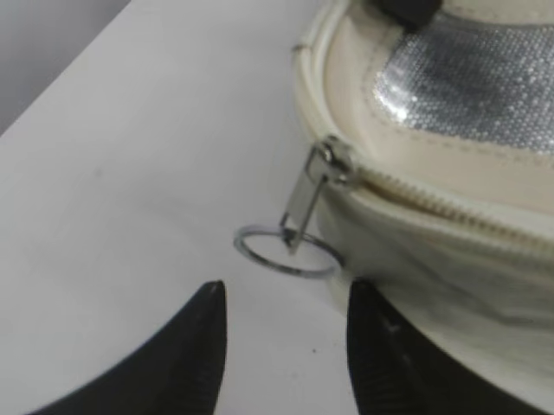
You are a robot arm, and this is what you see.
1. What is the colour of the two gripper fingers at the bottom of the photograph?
The two gripper fingers are black.
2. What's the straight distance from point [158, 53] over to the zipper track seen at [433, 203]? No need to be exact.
Around 12 in
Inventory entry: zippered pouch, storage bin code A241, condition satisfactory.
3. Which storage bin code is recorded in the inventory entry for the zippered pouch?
Bin code A241
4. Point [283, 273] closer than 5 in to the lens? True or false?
False
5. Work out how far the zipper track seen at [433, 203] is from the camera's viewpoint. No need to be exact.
Around 3 in
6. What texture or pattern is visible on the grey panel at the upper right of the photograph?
The grey panel has a speckled, mesh-like texture with a shiny patch.
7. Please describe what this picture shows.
The picture shows two dark gripper fingers near a metal zipper pull with a ring, attached to a cream-coloured pouch or bag on a pale surface.
